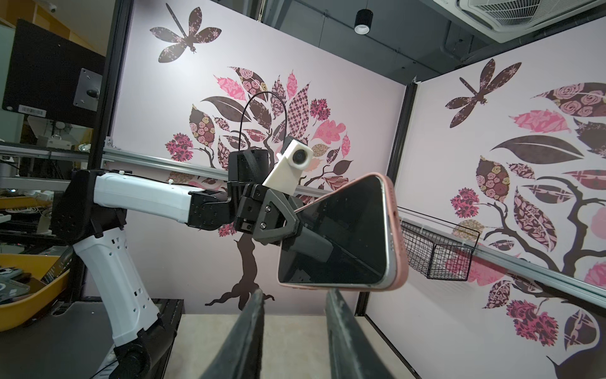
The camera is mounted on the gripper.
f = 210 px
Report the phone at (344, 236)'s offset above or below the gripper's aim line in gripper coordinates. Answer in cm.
2.2 centimetres down

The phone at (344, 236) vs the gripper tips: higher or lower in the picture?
higher

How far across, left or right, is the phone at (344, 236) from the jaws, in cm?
4.1 centimetres to the right

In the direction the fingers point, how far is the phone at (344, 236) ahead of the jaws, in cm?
6.6 centimetres

